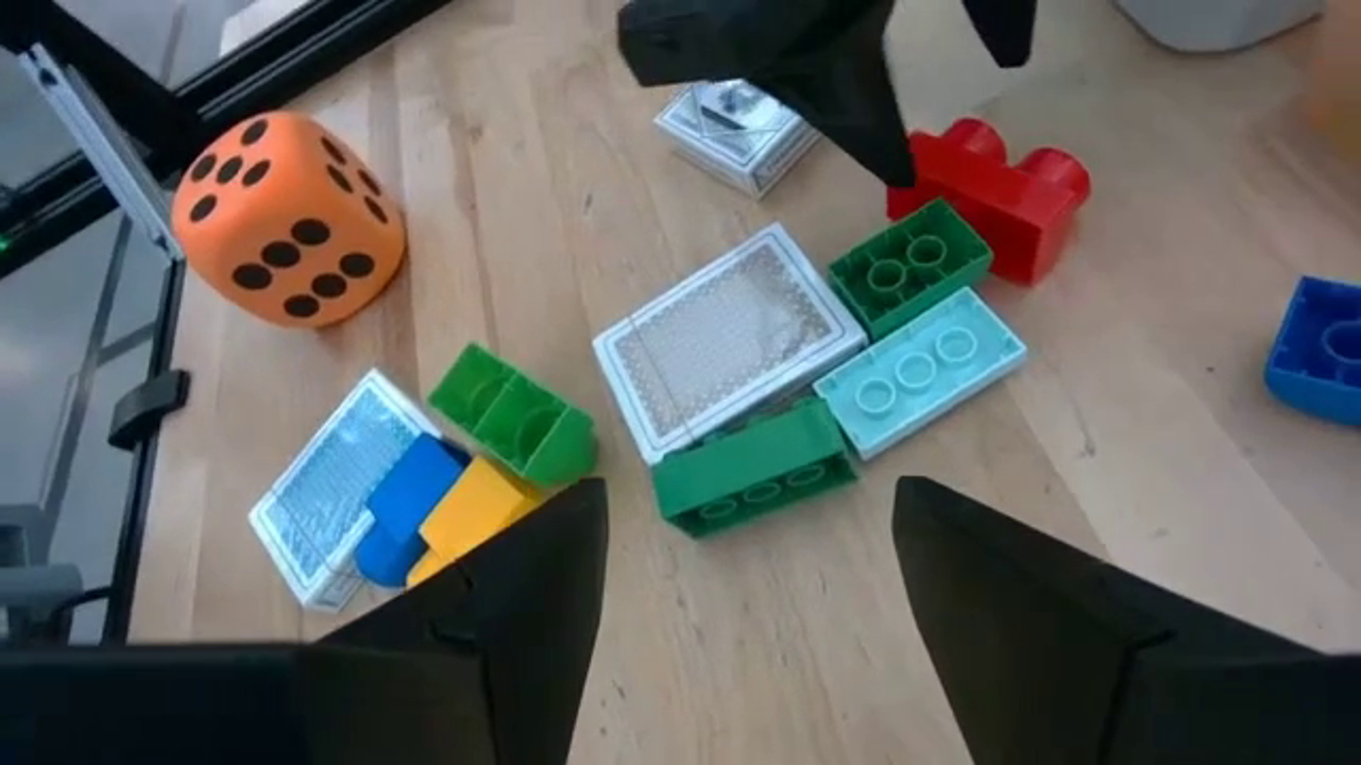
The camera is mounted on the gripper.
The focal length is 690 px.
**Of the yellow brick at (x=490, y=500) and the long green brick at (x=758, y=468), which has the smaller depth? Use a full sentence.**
Of the yellow brick at (x=490, y=500) and the long green brick at (x=758, y=468), the one in front from the camera's view is the long green brick.

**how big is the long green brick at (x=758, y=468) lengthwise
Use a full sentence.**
Physically, the long green brick at (x=758, y=468) is about 6.3 centimeters in length.

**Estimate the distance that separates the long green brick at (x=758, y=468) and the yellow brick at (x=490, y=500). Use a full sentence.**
As the crow flies, the long green brick at (x=758, y=468) to the yellow brick at (x=490, y=500) is 10.2 centimeters.

